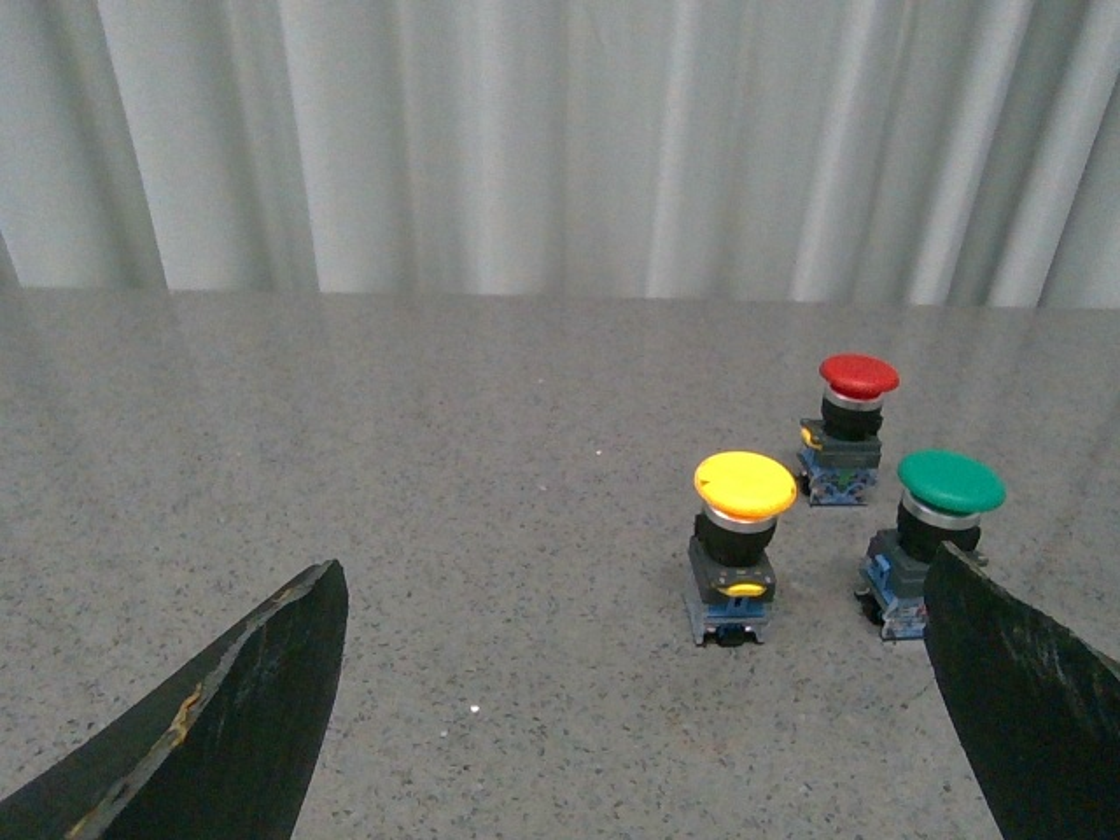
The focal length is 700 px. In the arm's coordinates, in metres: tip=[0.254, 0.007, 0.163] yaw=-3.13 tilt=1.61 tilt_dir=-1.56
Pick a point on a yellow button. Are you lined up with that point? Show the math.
Yellow button: at (735, 552)
Spot straight below the gripper: below the image
Offset right in the image ≈ 0.064 m
Offset up in the image ≈ 0.138 m
Image right, in the arm's axes = (cos(yaw), sin(yaw)) = (cos(-3.13), sin(-3.13)) = (-1.000, -0.012)
Image up, in the arm's axes = (-sin(yaw), cos(yaw)) = (0.012, -1.000)
Move = offset right × image right + offset up × image up = 0.064 × (-1.000, -0.012) + 0.138 × (0.012, -1.000) = (-0.062, -0.139) m
Goal = tip + move = (0.254, 0.007) + (-0.062, -0.139) = (0.192, -0.132) m
Length of the move = √((-0.062)² + (-0.139)²) = 0.152 m
Lined up (within 0.02 m)? 0.152 ≥ 0.02, so no
